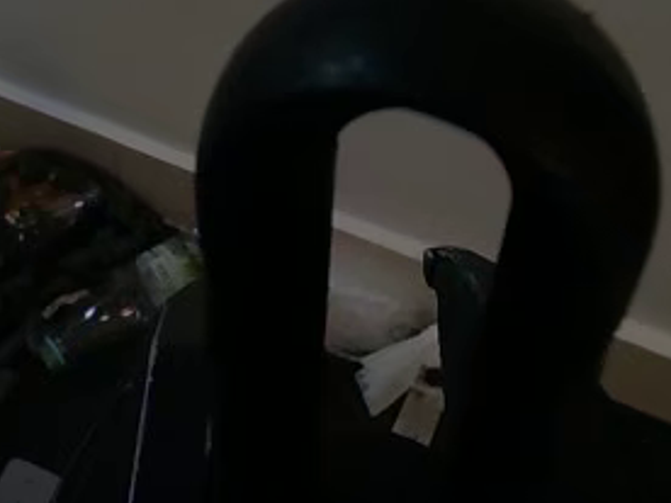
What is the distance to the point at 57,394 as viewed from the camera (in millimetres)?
682

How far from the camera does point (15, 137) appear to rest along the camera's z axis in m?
0.779

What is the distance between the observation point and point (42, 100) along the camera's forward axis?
743mm

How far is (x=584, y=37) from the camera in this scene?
61 millimetres

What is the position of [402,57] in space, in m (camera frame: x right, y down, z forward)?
(0.004, -0.011, 0.054)

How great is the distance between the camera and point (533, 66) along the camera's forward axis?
55 millimetres

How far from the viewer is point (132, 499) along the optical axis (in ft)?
0.240

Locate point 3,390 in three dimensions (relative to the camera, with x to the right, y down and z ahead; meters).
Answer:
(-0.227, 0.093, 0.671)

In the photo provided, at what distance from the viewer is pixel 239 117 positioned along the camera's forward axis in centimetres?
6.1

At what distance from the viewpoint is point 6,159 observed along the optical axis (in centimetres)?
72.2

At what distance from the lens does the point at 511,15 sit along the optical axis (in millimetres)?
55

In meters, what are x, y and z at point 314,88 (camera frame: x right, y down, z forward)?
(-0.001, -0.009, 0.056)
